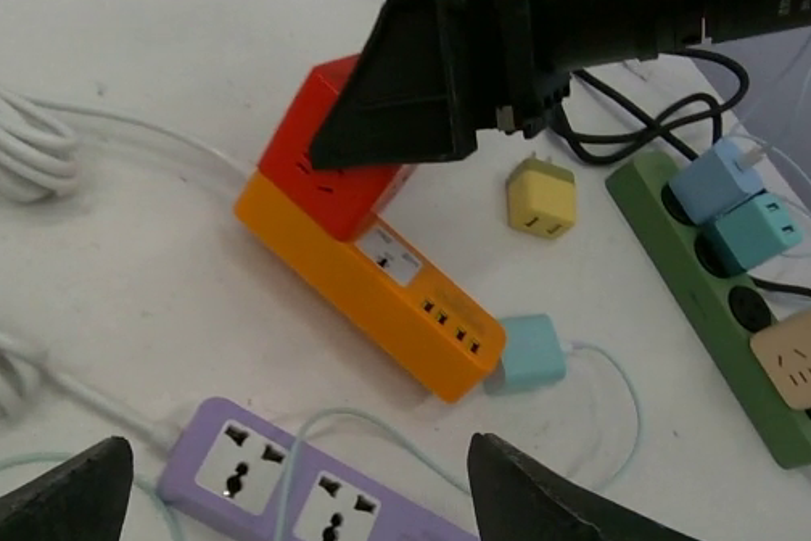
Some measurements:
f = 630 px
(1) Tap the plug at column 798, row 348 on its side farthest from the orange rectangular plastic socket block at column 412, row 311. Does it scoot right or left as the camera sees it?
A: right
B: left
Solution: B
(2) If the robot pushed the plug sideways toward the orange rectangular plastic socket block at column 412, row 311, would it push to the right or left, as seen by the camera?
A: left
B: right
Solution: A
